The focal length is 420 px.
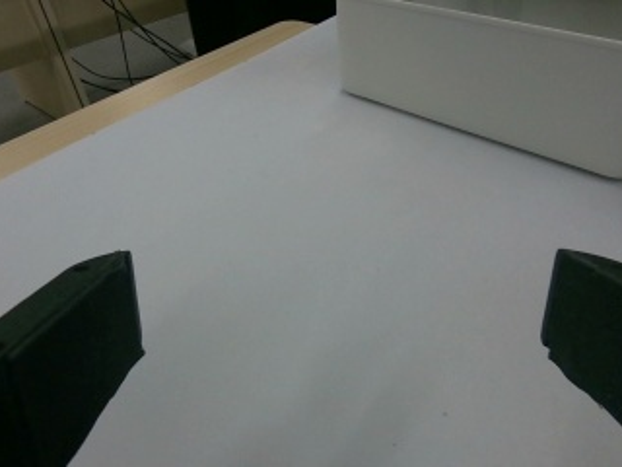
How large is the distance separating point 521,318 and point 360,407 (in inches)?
4.16

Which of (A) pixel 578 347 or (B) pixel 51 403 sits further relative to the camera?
(A) pixel 578 347

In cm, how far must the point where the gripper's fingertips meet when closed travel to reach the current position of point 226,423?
12.0

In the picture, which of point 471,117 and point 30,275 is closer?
point 30,275

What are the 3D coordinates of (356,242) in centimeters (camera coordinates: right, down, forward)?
(3.0, 0.6, 27.7)

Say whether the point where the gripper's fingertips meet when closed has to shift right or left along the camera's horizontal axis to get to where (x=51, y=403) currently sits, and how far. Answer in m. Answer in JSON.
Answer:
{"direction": "left", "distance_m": 0.047}

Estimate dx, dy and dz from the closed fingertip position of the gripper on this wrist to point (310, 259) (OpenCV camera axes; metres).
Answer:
(-0.009, 0.009, 0.151)

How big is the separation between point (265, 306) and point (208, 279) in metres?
0.041

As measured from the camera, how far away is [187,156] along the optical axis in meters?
0.351

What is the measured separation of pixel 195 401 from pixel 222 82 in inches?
14.08

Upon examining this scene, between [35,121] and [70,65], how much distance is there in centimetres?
39.7

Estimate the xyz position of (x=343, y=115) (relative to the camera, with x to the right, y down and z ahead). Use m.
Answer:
(0.030, -0.111, 0.399)

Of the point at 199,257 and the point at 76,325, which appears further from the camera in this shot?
the point at 199,257

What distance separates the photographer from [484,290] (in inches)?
9.72

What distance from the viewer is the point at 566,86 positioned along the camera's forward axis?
0.293 m

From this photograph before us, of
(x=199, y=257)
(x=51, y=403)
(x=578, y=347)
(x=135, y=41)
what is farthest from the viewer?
(x=135, y=41)

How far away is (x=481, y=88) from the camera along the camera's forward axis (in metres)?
0.331

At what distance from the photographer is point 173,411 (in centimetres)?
19.4

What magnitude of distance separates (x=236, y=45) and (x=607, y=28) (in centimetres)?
41.7

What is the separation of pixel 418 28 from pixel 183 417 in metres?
0.318

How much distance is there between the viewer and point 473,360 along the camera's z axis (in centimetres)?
21.4

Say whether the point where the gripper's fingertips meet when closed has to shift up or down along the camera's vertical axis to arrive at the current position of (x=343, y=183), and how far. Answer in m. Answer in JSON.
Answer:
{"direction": "up", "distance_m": 0.045}

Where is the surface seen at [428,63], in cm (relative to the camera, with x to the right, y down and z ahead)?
(9.6, -13.9, 34.5)

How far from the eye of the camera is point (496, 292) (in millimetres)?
246

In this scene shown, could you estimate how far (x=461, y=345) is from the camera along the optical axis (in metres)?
0.221

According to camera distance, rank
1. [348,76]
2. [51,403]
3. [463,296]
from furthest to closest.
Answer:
1. [348,76]
2. [463,296]
3. [51,403]

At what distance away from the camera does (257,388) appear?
0.666 ft
